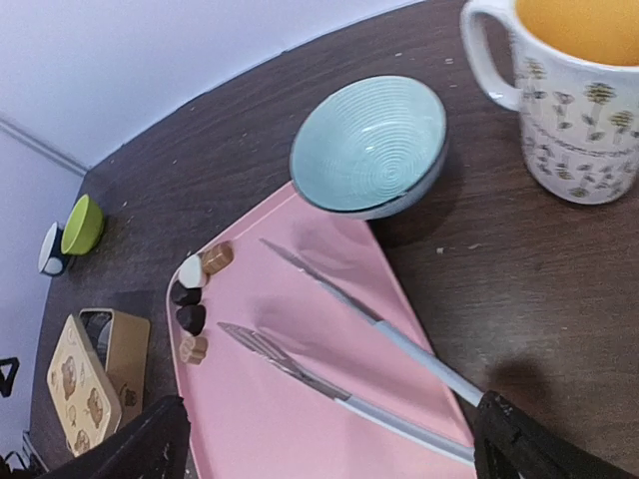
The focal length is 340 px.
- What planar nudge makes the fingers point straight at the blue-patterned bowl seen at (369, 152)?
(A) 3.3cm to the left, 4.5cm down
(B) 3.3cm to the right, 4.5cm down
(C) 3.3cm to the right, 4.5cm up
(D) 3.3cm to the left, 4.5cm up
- C
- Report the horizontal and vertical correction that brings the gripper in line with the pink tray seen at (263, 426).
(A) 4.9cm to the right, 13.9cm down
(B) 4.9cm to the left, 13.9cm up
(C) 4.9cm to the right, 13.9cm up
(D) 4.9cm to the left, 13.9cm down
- D
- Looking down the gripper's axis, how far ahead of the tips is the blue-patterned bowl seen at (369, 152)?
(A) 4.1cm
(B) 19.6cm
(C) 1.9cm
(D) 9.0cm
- B
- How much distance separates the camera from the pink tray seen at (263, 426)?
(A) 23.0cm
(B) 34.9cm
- A
